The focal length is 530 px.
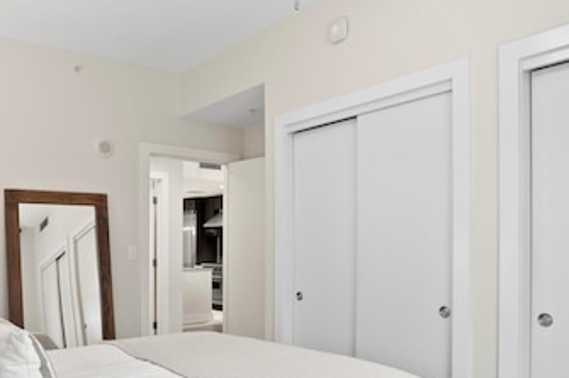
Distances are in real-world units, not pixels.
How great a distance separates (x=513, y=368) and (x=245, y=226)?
2763mm

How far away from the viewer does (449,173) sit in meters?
2.76

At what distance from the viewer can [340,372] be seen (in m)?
1.85

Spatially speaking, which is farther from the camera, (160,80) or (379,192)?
(160,80)

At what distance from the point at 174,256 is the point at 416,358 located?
3.27m

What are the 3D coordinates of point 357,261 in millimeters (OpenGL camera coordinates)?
(408, -432, -3156)

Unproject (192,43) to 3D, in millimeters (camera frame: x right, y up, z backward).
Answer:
(-679, 1039, -3918)

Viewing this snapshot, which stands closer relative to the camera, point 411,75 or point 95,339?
point 411,75

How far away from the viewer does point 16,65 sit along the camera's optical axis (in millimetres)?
3642

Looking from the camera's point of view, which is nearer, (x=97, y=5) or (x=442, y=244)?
(x=442, y=244)

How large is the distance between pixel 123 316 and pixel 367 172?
7.11 ft

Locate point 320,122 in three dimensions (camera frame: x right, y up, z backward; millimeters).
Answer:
(201, 398, -3447)

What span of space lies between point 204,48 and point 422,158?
1940 mm

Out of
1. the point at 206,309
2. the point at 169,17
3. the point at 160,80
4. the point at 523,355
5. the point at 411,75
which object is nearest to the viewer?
the point at 523,355

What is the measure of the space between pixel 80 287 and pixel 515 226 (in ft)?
9.36

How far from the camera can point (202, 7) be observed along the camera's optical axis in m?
3.37

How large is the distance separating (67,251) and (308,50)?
2.18 m

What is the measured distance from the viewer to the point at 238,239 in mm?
4811

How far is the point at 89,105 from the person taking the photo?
400 cm

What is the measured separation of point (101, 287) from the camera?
3804 mm

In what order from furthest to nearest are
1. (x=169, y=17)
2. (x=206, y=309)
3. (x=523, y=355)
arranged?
(x=206, y=309) > (x=169, y=17) > (x=523, y=355)

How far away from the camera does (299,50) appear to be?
11.6 feet

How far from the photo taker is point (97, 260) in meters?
3.84
